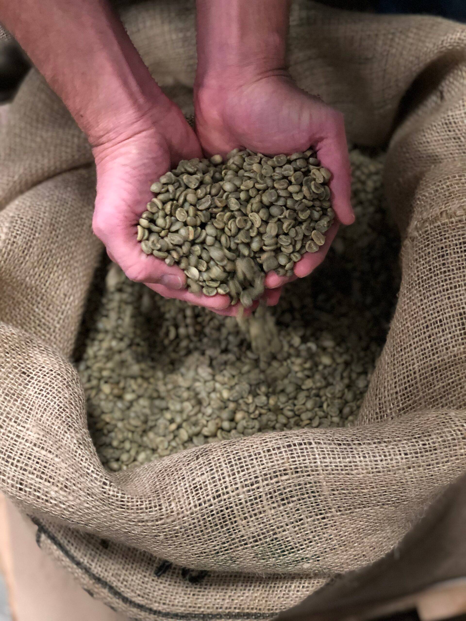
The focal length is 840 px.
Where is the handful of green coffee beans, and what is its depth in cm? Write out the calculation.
Pixel: (238, 220)
Opposite edges: (141, 242), (329, 197)
Size in the image = √((329 − 141)² + (242 − 197)²) = 193 px
Actual size ≈ 13.5 cm
Depth = focal length × actual size ÷ size in the image = 840 × 13.5 ÷ 193 = 58.8 cm
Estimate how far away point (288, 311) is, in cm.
70.3
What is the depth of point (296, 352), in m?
0.687
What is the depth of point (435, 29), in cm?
65.7
